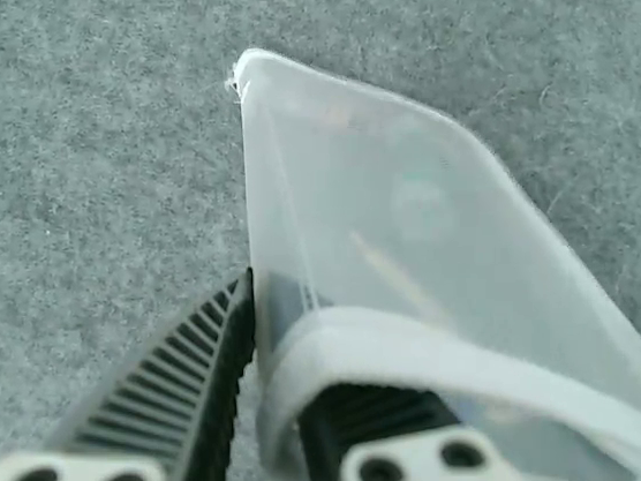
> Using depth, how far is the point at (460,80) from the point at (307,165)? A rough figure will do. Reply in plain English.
The direct distance between the point at (460,80) and the point at (307,165) works out to 12 cm.
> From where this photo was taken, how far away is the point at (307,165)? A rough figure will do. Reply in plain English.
From where the picture was taken, the point at (307,165) is about 25 cm away.
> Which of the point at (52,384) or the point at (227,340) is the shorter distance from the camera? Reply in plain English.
In the depth comparison of the point at (52,384) and the point at (227,340), the closer one is the point at (227,340).
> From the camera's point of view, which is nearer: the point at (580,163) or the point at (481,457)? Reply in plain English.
Between the point at (580,163) and the point at (481,457), the one closer to the camera is the point at (481,457).
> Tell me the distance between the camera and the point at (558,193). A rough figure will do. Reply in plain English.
In camera coordinates, the point at (558,193) has a depth of 31 cm.
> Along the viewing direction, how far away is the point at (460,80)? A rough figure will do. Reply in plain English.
In camera coordinates, the point at (460,80) has a depth of 30 cm.
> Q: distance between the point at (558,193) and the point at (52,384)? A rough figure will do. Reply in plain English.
A straight line from the point at (558,193) to the point at (52,384) would be 30 cm long.
